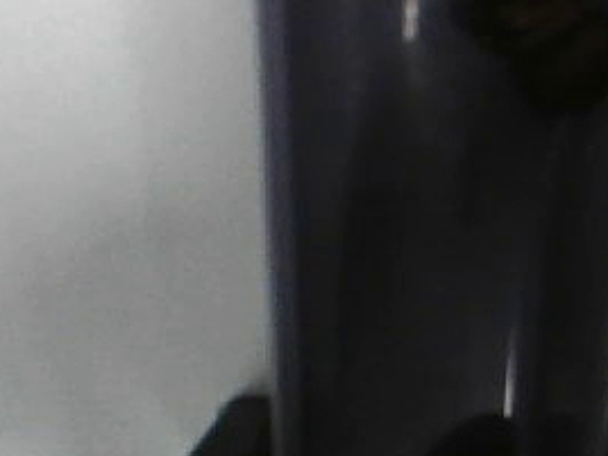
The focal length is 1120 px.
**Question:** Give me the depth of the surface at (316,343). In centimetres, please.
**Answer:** 12.1

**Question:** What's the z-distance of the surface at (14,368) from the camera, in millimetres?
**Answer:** 117

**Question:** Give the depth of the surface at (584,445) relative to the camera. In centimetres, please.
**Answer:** 10.6

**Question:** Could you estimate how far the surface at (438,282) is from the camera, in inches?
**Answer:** 4.7

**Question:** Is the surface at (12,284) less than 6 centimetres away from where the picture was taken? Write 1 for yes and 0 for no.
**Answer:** 0

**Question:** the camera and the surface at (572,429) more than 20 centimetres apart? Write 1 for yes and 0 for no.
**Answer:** 0

